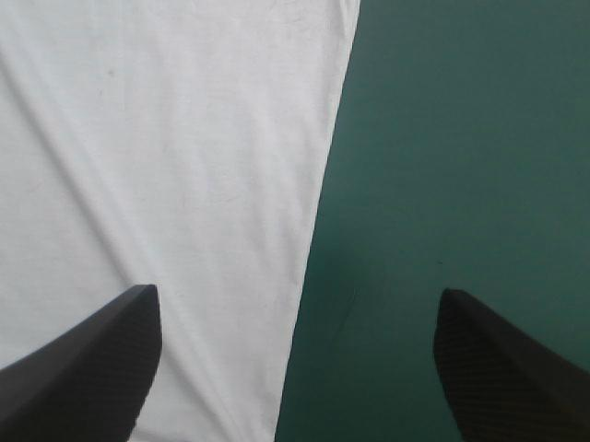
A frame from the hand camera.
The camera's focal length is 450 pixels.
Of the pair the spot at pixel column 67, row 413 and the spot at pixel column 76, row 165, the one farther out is the spot at pixel column 76, row 165.
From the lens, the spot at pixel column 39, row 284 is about 29 centimetres away.
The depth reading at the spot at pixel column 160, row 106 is 30 centimetres.
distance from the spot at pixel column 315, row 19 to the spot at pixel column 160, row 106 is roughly 12 centimetres
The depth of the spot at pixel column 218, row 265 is 29 centimetres.
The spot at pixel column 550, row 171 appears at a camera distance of 29 centimetres.
